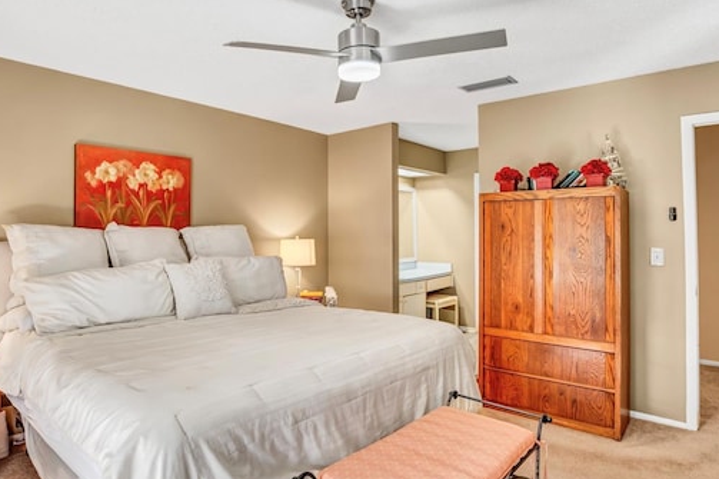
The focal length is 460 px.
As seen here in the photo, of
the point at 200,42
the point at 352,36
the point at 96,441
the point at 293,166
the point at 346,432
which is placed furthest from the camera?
the point at 293,166

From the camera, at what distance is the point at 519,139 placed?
4.00 m

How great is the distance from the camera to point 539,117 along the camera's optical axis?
3896mm

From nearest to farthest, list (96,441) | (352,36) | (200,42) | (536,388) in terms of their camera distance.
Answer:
(96,441), (352,36), (200,42), (536,388)

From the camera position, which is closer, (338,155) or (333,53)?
(333,53)

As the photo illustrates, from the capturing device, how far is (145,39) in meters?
2.62

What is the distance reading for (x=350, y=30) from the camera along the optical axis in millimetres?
2215

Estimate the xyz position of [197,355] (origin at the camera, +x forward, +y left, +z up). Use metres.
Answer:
(1.98, 0.72, -0.51)

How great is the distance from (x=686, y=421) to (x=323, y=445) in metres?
2.86

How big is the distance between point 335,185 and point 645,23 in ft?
10.2

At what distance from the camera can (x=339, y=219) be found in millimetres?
5082

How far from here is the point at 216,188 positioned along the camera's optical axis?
4.07 m

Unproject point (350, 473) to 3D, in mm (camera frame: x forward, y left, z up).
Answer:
(1556, 32, -801)

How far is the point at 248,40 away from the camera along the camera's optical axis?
2.70 meters

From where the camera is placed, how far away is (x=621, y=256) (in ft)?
10.3

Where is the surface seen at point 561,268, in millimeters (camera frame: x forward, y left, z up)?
(3305, -1375, -202)

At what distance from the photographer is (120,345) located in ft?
6.98

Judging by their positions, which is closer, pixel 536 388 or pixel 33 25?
pixel 33 25

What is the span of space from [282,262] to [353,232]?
1.09 metres

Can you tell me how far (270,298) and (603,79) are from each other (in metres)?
2.93

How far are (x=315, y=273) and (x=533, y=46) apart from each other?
2986mm

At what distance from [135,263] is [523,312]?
2.73 m

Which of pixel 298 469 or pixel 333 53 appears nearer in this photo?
pixel 298 469
